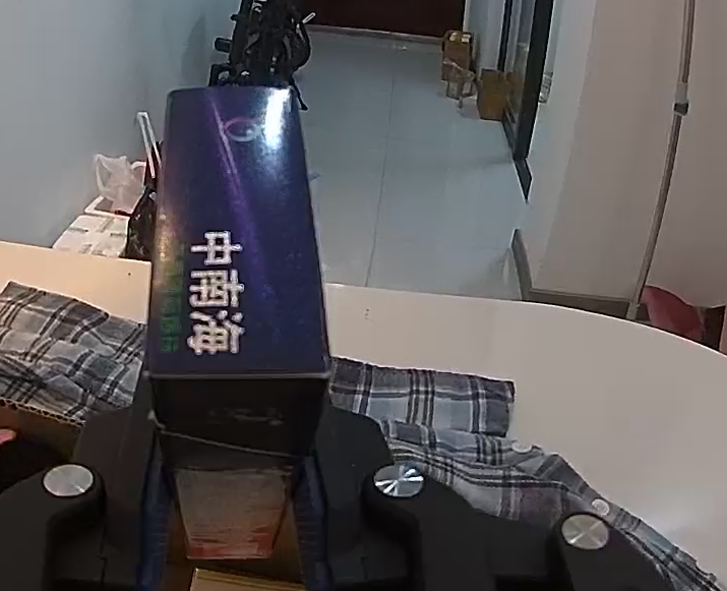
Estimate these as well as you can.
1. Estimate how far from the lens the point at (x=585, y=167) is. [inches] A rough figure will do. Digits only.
57
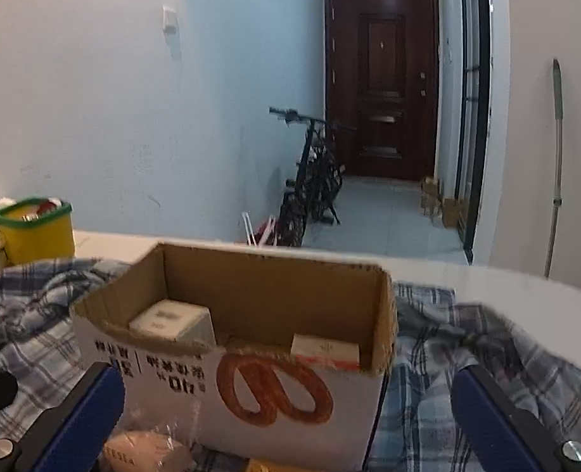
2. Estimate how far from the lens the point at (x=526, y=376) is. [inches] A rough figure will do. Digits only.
10
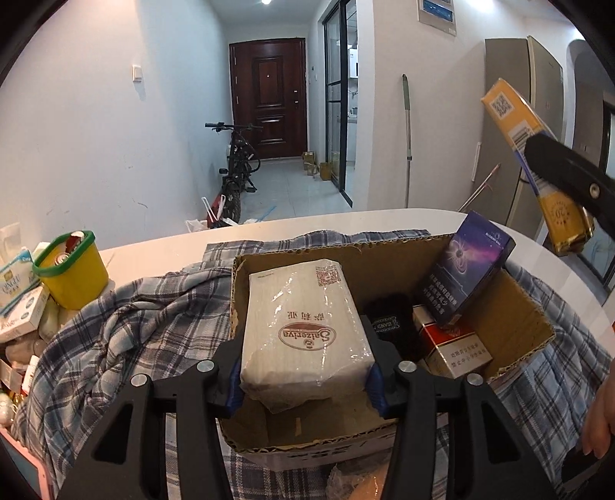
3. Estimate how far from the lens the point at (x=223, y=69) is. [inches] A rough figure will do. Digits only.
93
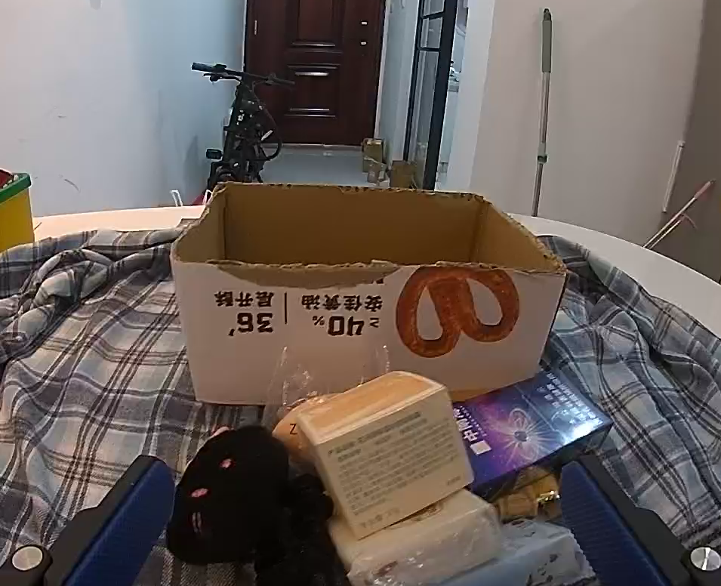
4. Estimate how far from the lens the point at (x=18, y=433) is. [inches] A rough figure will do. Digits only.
8
